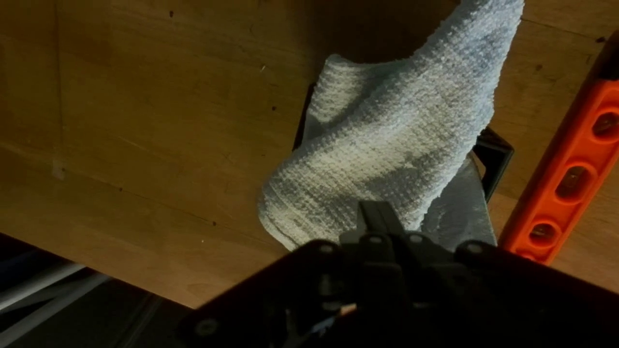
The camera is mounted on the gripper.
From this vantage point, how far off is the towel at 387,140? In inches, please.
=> Approximately 7.7 inches.
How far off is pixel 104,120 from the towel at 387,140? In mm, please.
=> 386 millimeters
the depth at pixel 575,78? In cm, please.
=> The camera is 30.9 centimeters from pixel 575,78.
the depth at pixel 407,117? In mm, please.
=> Looks like 188 millimeters.
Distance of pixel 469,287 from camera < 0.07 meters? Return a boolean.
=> False
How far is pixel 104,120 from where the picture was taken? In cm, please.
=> Around 43.8 centimeters.
